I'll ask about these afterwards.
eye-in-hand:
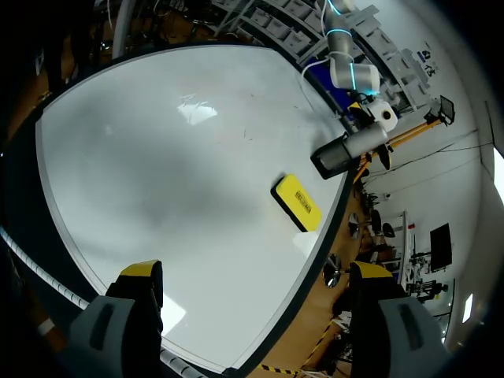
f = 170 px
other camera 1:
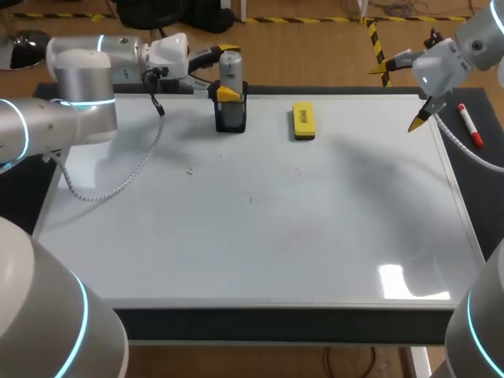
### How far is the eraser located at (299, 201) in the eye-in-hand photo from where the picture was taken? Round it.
Approximately 29 centimetres.

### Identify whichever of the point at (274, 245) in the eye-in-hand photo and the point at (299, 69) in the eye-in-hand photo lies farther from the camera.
It's the point at (299, 69) in the eye-in-hand photo.

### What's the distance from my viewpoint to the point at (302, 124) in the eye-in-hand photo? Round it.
It's roughly 42 centimetres from the lens.

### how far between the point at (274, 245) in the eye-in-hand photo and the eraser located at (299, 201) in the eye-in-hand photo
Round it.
I get 9 centimetres.

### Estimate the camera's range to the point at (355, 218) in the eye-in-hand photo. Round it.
The camera is 200 centimetres from the point at (355, 218) in the eye-in-hand photo.

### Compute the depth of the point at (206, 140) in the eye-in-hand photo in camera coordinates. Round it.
25 centimetres.

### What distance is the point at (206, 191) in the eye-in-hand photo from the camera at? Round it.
Close to 23 centimetres.

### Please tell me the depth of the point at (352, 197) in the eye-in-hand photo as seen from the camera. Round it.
Looks like 218 centimetres.

